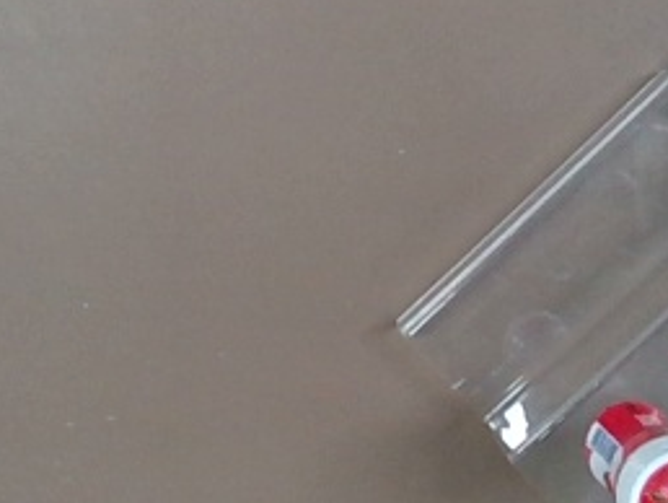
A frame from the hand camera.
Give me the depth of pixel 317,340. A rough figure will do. roughly 623 millimetres
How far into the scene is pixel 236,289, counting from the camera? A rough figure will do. roughly 620 millimetres
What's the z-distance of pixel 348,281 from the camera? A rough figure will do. roughly 619 millimetres
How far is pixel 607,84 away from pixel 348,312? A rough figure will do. roughly 205 millimetres
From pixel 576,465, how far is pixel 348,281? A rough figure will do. roughly 171 millimetres
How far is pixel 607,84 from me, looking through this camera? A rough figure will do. roughly 605 millimetres
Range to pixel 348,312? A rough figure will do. roughly 621 millimetres
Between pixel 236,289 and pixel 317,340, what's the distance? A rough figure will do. roughly 57 millimetres
